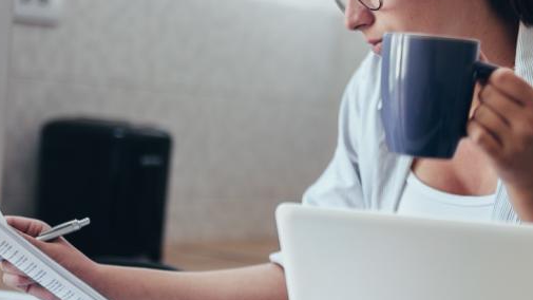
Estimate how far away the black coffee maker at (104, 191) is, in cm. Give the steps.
Edge pixels: (103, 118), (103, 262)
Actual size ≈ 27.9 cm
Size in pixels = 262 - 118 = 144 px
Focal length ≈ 1090 px
Depth = focal length × actual size / size in pixels = 1090 × 27.9 / 144 = 211.2 cm
